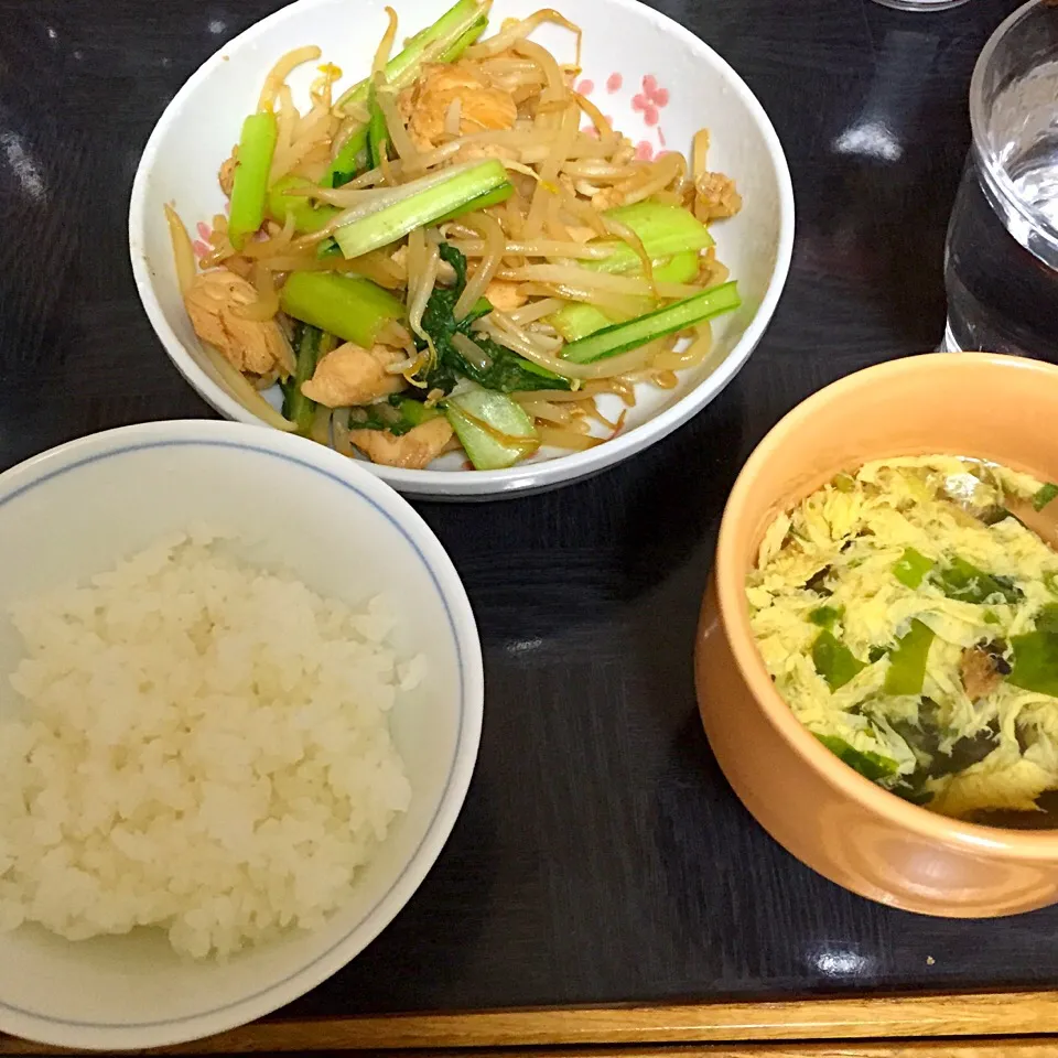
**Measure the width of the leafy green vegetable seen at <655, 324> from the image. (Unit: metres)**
0.007 metres.

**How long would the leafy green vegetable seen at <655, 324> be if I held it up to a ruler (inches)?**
1.9 inches.

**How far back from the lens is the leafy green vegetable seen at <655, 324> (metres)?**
0.405 metres.

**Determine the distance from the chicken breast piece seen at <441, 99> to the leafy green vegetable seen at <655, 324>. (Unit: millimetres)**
84 millimetres.

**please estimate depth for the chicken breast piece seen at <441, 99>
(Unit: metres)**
0.415 metres.

